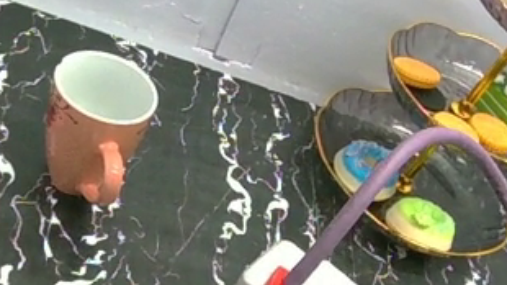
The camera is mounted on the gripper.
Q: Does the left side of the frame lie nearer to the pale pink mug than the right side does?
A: yes
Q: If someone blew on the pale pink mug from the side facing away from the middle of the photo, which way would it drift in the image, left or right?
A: right
